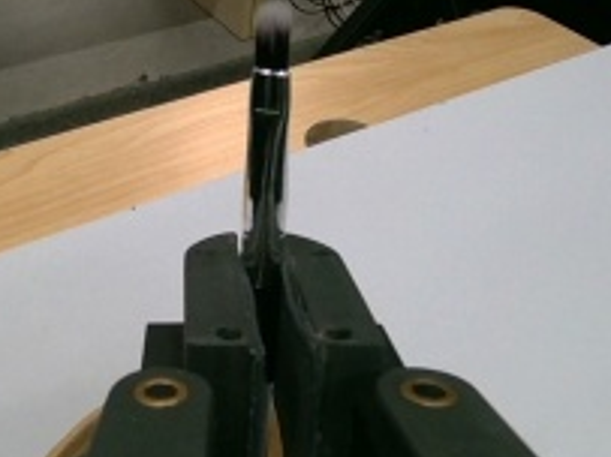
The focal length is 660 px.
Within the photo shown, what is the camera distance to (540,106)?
16.52 inches

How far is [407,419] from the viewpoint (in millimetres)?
68

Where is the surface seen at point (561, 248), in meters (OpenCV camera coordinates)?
(0.117, 0.010, 0.329)

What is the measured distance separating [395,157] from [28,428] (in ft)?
0.760

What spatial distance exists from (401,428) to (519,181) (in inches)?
12.34

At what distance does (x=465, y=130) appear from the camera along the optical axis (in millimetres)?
390

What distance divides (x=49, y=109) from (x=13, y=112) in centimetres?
7.8

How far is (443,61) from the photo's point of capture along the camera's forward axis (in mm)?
484

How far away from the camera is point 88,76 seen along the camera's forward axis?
1470mm

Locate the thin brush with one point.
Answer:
(266, 130)

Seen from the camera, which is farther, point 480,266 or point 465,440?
point 480,266

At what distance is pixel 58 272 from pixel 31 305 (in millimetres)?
21

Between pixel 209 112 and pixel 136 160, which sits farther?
pixel 209 112

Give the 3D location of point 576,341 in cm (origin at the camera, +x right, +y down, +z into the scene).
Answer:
(10.9, 4.7, 28.8)

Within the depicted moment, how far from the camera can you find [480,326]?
0.286m

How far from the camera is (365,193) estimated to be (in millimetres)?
337

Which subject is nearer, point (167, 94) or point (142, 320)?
point (142, 320)

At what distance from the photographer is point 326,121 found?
411 mm
